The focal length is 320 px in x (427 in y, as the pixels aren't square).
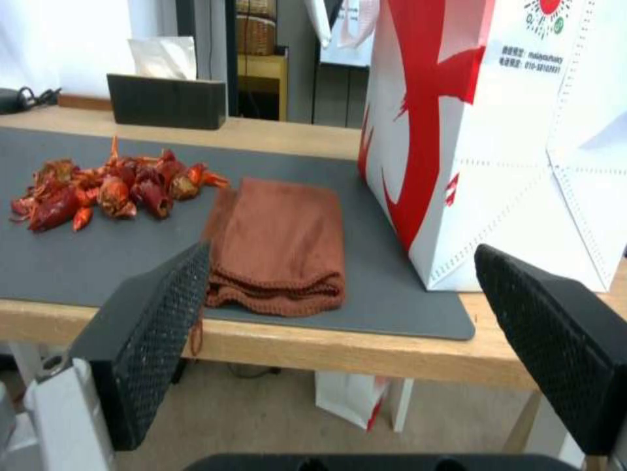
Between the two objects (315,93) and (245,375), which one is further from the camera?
(315,93)

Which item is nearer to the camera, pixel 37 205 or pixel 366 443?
pixel 37 205

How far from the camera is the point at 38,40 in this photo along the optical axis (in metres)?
0.806

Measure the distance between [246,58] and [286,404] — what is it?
177.0 centimetres

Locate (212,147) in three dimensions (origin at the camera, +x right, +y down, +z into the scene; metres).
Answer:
(-0.201, -0.130, 0.623)

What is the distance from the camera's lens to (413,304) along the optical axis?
28.2 centimetres

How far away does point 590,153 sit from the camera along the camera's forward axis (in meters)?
0.269

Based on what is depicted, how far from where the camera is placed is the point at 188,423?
1.060 m

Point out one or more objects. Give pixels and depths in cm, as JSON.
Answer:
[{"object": "folded rust-brown towel", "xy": [280, 243], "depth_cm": 30.4}]

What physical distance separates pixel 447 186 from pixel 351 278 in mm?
105

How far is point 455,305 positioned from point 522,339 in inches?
7.66

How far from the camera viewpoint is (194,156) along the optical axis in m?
0.568

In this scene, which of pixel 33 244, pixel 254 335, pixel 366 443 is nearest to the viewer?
pixel 254 335

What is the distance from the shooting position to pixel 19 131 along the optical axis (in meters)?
0.606

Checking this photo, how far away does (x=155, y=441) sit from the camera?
101.8cm

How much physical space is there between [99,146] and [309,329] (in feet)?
1.730

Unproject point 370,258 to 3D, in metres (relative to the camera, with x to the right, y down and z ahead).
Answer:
(0.059, 0.018, 0.338)

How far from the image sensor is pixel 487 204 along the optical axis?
270 mm
